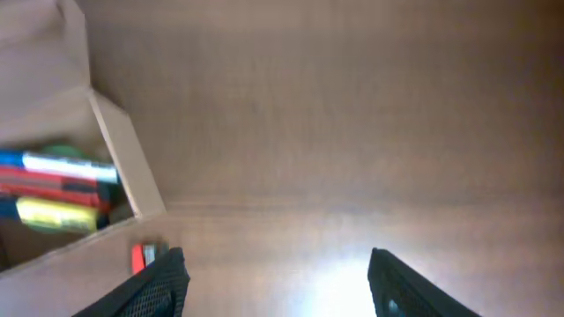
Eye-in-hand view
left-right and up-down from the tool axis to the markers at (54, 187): left: 0.243 meters and down: 0.084 meters
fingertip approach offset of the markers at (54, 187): 0.190 meters
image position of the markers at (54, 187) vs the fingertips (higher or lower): higher
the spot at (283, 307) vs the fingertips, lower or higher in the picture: lower
